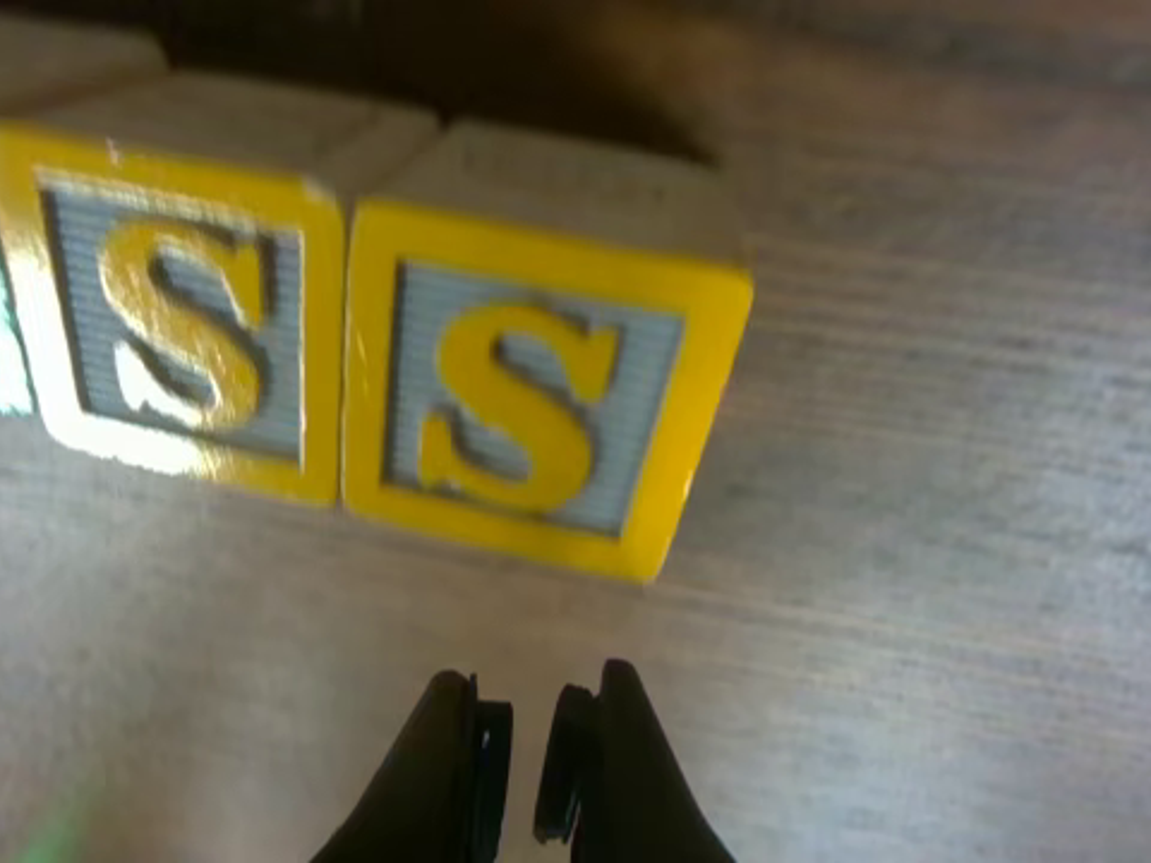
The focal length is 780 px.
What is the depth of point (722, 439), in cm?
9.5
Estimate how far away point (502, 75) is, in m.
0.078
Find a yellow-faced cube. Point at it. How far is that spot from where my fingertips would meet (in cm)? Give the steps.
Where the fingertips would meet: pixel (480, 715), depth ≈ 9.5 cm
Yellow-faced cube: pixel (550, 298), depth ≈ 5.8 cm
Ahead = object depth - fingertip depth = 5.8 - 9.5 = -3.7 cm
Right of the fingertips ≈ 0.5 cm
Down from the fingertips ≈ -4.5 cm
Distance = √(ahead² + right² + down²) = √((-3.7)² + 0.5² + (-4.5)²) = 5.8 cm
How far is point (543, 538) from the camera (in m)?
0.070
